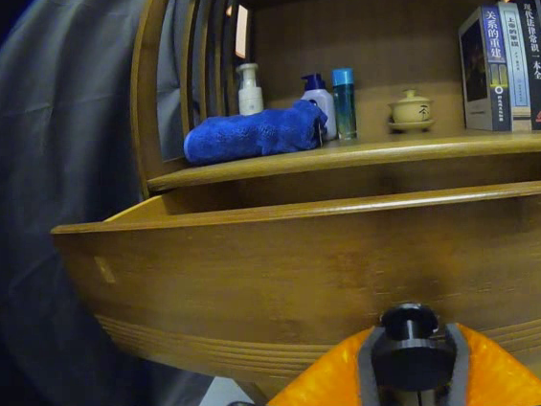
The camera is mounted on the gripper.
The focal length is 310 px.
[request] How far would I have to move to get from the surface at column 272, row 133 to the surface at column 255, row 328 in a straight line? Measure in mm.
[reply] ~267 millimetres
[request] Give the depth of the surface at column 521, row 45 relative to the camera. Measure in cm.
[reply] ~30.3 centimetres
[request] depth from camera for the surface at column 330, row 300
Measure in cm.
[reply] ~14.3 centimetres
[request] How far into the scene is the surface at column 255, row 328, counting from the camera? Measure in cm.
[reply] ~16.5 centimetres
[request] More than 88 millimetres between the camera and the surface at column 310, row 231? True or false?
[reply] true
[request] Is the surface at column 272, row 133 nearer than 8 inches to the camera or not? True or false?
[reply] false
